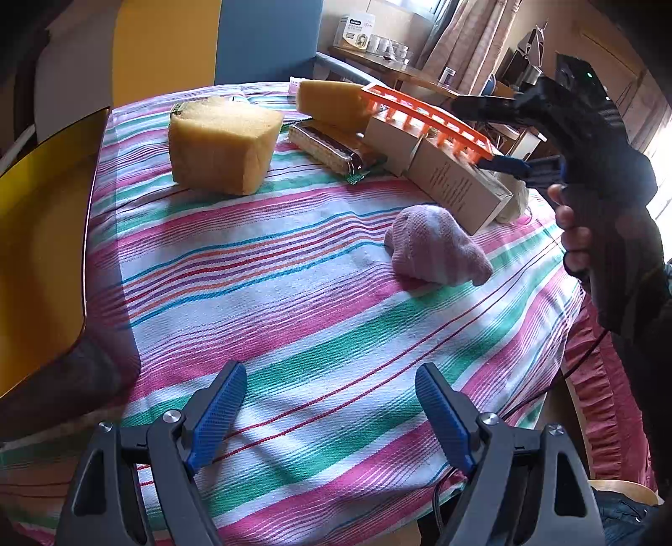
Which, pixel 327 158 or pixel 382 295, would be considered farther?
pixel 327 158

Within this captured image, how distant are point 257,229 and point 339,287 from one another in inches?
2.56

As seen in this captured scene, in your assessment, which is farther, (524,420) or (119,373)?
(524,420)

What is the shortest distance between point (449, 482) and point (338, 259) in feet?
0.498

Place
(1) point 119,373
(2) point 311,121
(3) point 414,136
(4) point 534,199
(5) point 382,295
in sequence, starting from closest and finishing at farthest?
(1) point 119,373, (5) point 382,295, (3) point 414,136, (2) point 311,121, (4) point 534,199

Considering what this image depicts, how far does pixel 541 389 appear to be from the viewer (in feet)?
0.485

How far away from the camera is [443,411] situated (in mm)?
82

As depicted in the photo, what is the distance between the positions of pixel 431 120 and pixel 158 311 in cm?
24.8

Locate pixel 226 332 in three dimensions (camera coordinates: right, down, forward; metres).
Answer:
(-0.051, 0.019, 0.119)

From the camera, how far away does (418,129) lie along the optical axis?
0.211 meters

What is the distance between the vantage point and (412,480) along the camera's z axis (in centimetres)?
10.2

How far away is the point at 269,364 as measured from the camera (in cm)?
11.6

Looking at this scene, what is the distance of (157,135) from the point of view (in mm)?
197

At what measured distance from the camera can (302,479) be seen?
3.59 inches

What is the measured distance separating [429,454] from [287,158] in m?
0.250

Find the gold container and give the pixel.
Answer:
[41,252]

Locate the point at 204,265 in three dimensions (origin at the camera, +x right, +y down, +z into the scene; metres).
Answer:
(-0.073, -0.016, 0.136)

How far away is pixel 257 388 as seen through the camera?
4.28 inches
